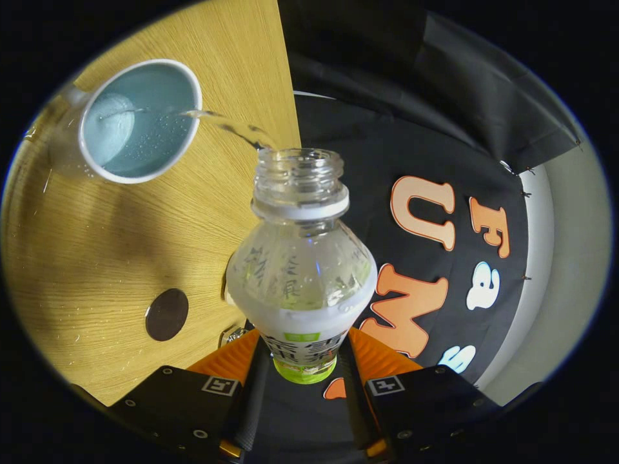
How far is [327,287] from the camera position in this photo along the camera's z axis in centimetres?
7.2

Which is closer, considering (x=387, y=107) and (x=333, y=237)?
(x=333, y=237)

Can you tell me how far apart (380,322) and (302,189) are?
686 millimetres

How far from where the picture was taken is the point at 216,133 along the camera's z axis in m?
0.29

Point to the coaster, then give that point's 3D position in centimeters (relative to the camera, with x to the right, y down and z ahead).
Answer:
(166,314), at (-23.1, 14.9, 25.9)

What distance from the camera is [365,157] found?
0.81 meters

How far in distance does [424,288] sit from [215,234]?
2.229 feet

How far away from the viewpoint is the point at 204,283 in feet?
1.20

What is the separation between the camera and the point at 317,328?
0.236 ft

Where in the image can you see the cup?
[136, 122]

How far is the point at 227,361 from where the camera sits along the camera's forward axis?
0.09m

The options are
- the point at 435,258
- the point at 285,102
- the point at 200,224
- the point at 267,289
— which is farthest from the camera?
the point at 435,258

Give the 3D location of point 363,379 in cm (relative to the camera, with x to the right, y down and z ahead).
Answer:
(2.6, 8.0, 7.4)

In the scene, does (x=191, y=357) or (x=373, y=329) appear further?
(x=373, y=329)

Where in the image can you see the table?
(100, 258)

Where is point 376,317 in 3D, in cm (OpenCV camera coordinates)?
(21.8, 31.5, 60.9)

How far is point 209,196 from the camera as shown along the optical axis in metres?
0.33

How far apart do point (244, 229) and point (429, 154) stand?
902 millimetres

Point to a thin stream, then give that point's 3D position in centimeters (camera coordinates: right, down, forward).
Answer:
[229,127], at (-13.9, -21.5, 31.3)

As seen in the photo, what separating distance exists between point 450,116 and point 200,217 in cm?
116.4

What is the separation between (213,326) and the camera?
42.3 cm
